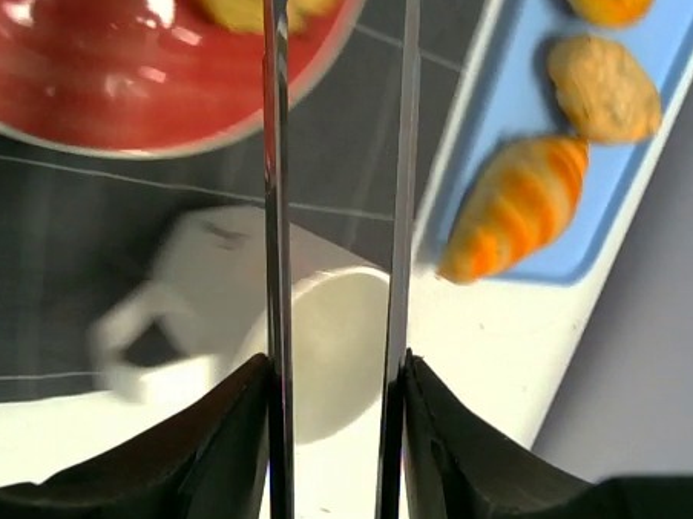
am I lined up on the plate at pixel 25,71 to within 5 cm No.
Robot, how far forward along the gripper's axis is the plate at pixel 25,71 from your fingertips in centimeters? Use a full sentence. The approach depth from the fingertips to the plate at pixel 25,71 is about 11.6 cm.
